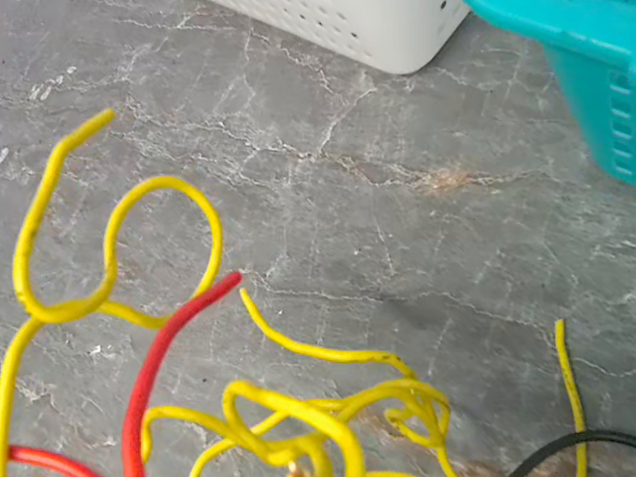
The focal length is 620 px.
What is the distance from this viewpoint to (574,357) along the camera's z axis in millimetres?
216

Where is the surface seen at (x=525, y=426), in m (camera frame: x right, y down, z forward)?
(0.069, 0.060, 0.210)

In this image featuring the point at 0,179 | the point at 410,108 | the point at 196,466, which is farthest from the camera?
the point at 0,179

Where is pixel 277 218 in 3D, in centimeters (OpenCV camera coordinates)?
(-1.9, -0.8, 28.3)

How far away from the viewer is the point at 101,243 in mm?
311

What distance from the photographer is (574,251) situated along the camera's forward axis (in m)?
0.234

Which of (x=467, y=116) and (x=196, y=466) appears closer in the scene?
(x=196, y=466)

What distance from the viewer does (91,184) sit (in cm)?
33.5

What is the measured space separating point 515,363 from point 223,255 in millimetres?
133

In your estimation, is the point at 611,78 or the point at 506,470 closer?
the point at 611,78

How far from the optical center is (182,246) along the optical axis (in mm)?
293

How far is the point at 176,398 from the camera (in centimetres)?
25.6

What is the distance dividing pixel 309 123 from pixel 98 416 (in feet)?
0.528

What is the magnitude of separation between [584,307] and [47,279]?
0.251 m

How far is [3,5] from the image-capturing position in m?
0.460

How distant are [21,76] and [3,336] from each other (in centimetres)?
18.4

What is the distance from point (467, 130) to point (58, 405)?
0.708 feet

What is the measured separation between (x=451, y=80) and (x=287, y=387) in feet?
0.484

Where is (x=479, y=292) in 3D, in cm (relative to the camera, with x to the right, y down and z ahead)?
(6.0, 2.0, 23.7)

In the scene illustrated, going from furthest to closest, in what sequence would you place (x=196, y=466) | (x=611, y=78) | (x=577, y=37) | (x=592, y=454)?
(x=196, y=466)
(x=592, y=454)
(x=611, y=78)
(x=577, y=37)

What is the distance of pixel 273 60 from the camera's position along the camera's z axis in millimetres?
333

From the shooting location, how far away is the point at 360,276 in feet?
0.840

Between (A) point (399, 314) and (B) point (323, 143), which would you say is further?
(B) point (323, 143)
